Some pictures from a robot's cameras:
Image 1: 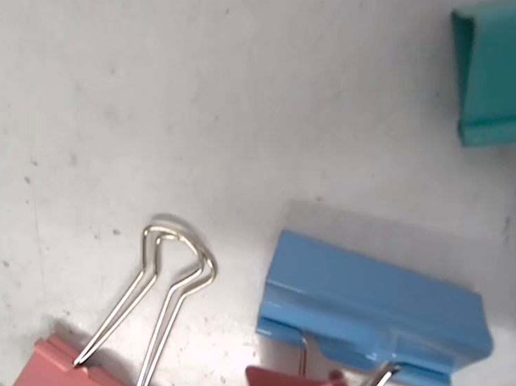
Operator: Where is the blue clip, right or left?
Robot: right
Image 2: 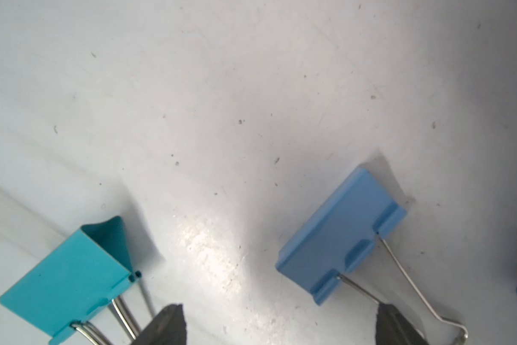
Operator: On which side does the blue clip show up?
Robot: left
